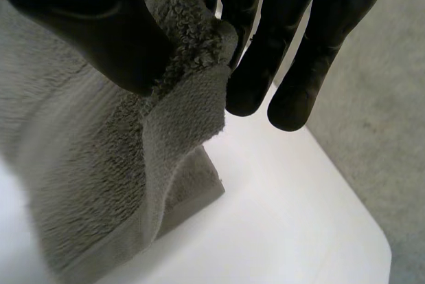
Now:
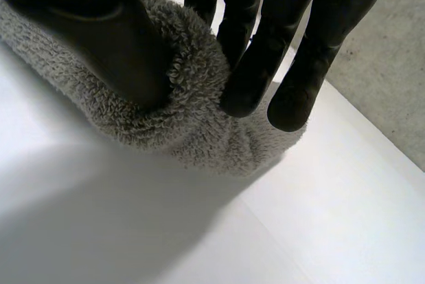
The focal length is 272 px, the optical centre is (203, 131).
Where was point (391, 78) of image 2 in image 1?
[347, 106]
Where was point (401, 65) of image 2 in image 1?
[357, 95]
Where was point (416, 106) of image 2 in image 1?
[366, 137]
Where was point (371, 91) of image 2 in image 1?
[329, 116]
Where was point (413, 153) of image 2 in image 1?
[359, 181]
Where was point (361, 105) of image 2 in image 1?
[318, 128]
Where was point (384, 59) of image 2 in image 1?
[343, 87]
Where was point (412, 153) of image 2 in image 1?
[359, 182]
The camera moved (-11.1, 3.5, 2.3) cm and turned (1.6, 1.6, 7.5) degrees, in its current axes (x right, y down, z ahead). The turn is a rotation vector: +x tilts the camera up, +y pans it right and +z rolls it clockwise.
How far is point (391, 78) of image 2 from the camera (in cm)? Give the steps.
Same point in image 1: (347, 106)
Lens distortion: small
Corrected for the turn = (347, 106) rotated by (-1.6, -1.6, -7.5) degrees = (333, 96)
Disparity in x = 333 - 391 = -58 px
Pixels from centre = 333 - 203 = 130 px
Depth = (focal length * move right - pixels from centre * move ahead) / disparity = (272 * (-11.1) - 130 * 2.3) / (-58) = (-3019.2 - 299) / (-58) = -3318.2 / (-58) = 57.2 cm
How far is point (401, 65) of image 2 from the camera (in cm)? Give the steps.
Same point in image 1: (357, 95)
Lens distortion: small
Corrected for the turn = (357, 95) rotated by (-1.6, -1.6, -7.5) degrees = (341, 84)
Disparity in x = 341 - 401 = -60 px
Pixels from centre = 341 - 203 = 138 px
Depth = (focal length * move right - pixels from centre * move ahead) / disparity = (272 * (-11.1) - 138 * 2.3) / (-60) = (-3019.2 - 317.4) / (-60) = -3336.6 / (-60) = 55.6 cm
